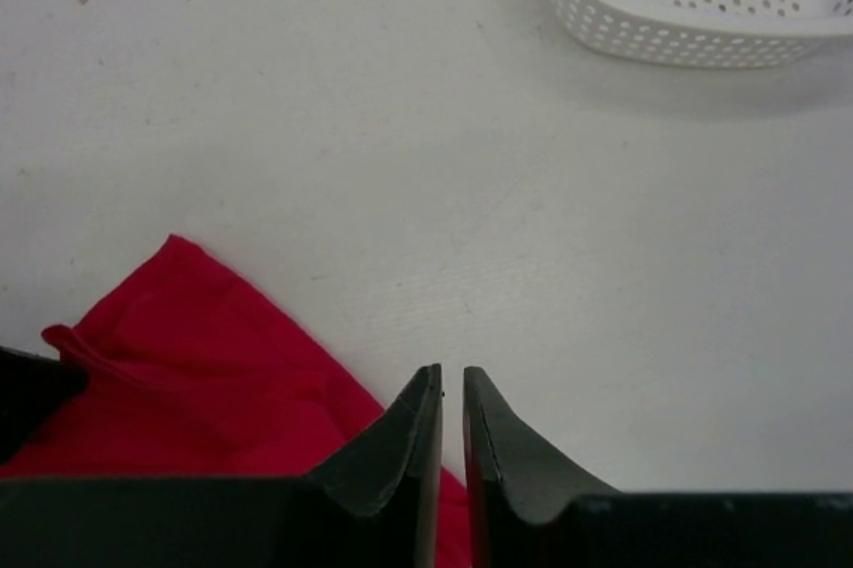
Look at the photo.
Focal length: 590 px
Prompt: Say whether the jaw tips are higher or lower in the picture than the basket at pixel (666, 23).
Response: The jaw tips are lower in the picture.

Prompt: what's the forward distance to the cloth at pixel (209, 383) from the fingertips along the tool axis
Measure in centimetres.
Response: Close to 10.3 centimetres.

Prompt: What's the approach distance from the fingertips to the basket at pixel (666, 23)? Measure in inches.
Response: That'd be 9.7 inches.

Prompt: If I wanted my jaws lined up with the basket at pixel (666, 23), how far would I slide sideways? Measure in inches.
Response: 4.6 inches right or so.

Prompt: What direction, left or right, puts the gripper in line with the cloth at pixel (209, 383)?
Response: Left, judging by the image.

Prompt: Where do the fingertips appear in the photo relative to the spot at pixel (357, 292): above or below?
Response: In the photo, the fingertips are below the spot at pixel (357, 292).

